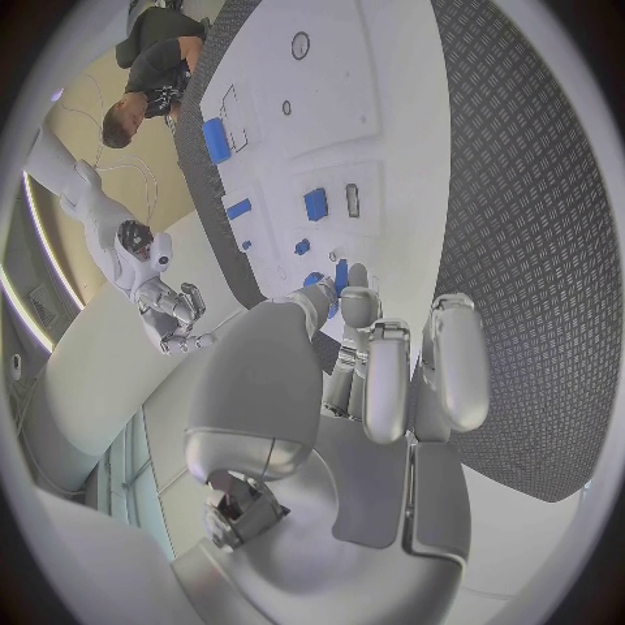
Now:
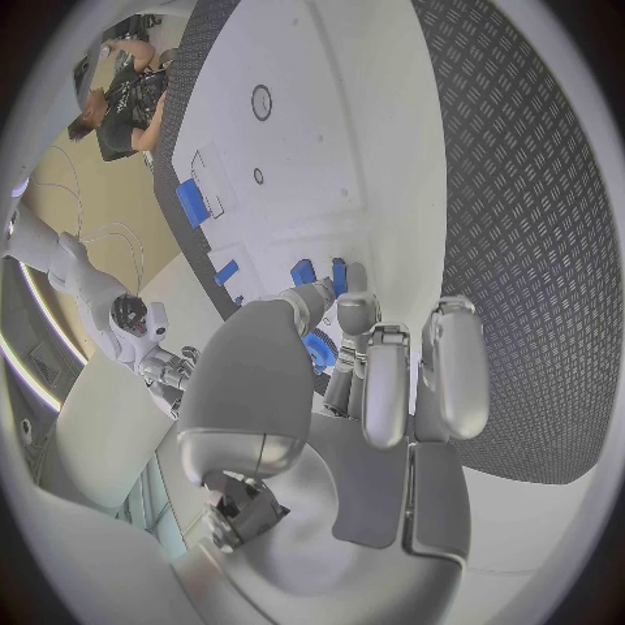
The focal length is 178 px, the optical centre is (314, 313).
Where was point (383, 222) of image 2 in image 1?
[395, 149]
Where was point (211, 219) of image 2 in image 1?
[232, 155]
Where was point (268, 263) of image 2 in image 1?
[281, 198]
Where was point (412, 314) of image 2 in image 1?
[417, 250]
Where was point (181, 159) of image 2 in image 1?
[211, 99]
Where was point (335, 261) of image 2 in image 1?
[347, 187]
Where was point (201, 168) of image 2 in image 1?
[232, 101]
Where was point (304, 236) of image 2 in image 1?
[320, 164]
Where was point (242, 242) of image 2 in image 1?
[259, 178]
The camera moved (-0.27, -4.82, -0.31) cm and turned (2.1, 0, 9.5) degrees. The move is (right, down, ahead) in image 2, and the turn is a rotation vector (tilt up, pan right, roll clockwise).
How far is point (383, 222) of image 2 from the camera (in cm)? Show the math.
Same point in image 1: (395, 149)
Lens distortion: too large to triangulate
Depth by eye ≈ 10.1 cm
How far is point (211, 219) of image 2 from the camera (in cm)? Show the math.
Same point in image 1: (232, 155)
Lens distortion: too large to triangulate
Depth by eye ≈ 23.6 cm
